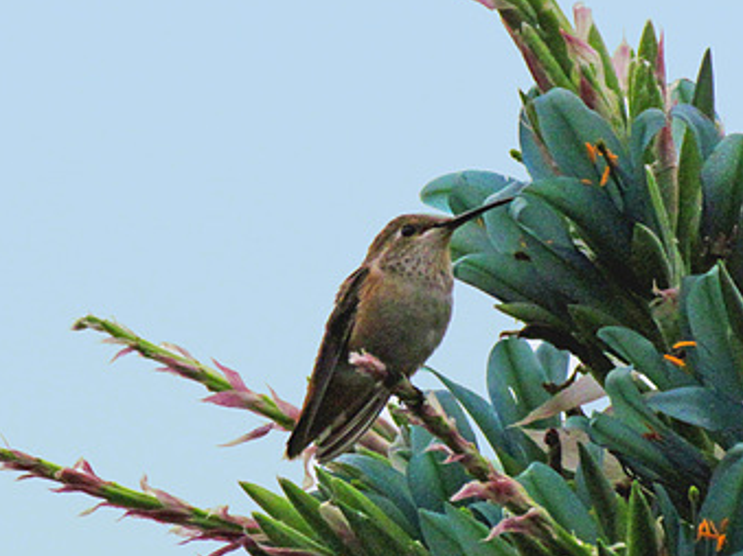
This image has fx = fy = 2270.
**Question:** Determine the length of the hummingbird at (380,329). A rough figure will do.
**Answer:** 9 cm

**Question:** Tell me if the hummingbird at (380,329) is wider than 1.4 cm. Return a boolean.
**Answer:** true

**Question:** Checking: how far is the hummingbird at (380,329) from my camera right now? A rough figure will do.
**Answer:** 58 cm

